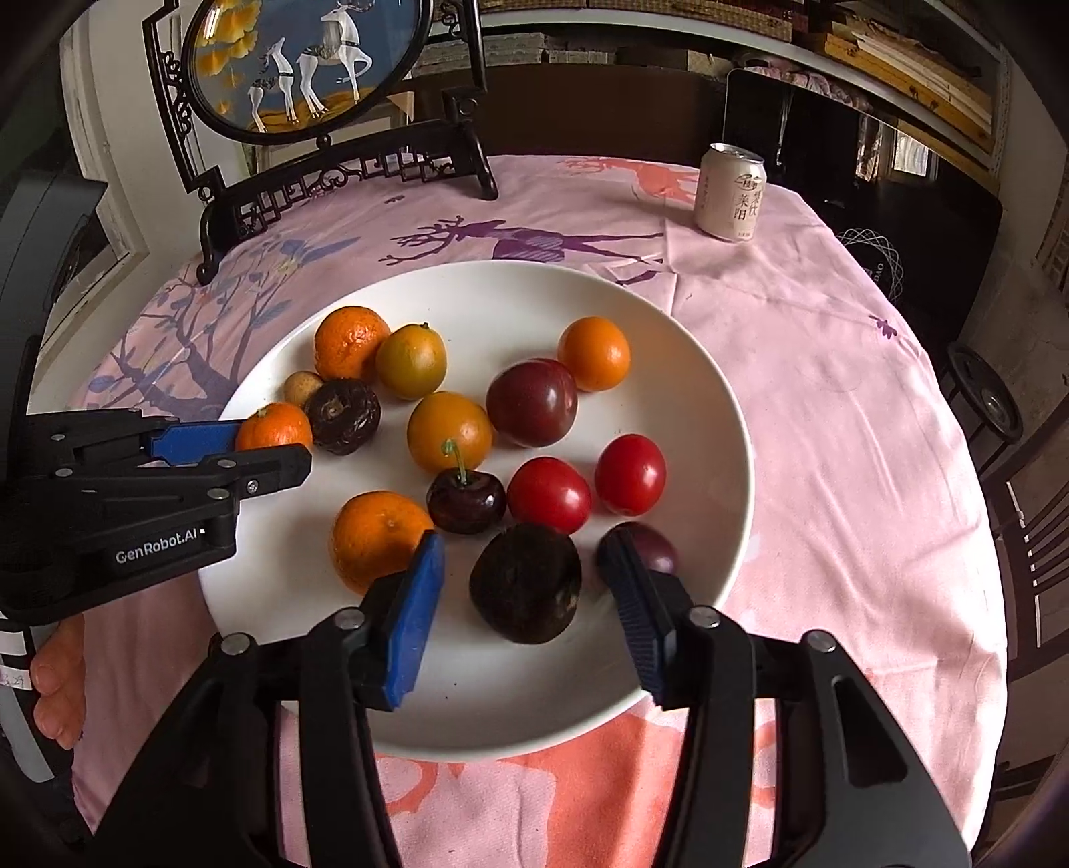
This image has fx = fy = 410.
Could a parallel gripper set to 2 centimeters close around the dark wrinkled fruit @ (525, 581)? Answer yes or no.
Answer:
No.
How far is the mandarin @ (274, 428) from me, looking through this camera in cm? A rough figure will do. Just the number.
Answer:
15
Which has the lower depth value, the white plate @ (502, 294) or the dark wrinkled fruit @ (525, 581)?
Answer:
dark wrinkled fruit
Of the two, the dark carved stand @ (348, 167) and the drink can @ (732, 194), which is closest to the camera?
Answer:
drink can
